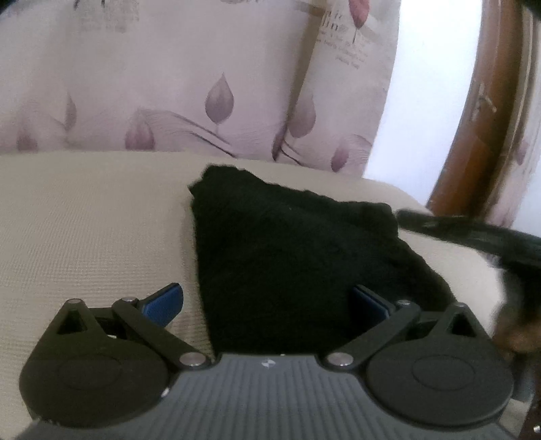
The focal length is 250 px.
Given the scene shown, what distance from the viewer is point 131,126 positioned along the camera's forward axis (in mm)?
379

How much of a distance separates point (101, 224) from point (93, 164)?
0.174 m

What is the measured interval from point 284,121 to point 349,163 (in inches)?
7.94

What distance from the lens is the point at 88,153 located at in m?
0.346

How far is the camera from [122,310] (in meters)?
0.082

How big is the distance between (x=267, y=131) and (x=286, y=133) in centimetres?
3.8

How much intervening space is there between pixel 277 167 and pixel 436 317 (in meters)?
0.426

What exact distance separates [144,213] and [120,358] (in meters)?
0.220

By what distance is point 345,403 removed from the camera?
1.77 inches

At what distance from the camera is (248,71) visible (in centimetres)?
40.0

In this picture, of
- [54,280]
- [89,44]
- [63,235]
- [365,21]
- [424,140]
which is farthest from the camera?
[424,140]

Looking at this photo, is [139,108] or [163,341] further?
[139,108]

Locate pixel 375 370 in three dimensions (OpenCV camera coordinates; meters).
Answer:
(0.027, 0.037, 0.054)

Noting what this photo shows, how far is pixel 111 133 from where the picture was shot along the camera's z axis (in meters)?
0.368

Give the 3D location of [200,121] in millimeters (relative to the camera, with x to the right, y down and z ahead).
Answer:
(-125, -189, 425)

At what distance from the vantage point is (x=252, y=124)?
0.462 metres

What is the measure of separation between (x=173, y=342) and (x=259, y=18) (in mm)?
489

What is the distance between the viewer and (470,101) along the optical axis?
0.614m

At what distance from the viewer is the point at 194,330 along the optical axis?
0.151 m

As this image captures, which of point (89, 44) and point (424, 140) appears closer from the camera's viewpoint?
point (89, 44)

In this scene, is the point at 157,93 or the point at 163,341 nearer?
the point at 163,341

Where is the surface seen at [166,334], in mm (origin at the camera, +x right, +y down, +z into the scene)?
(-33, 35, 71)

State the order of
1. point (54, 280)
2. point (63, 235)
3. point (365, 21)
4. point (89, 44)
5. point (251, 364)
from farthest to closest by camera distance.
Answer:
point (365, 21)
point (89, 44)
point (63, 235)
point (54, 280)
point (251, 364)
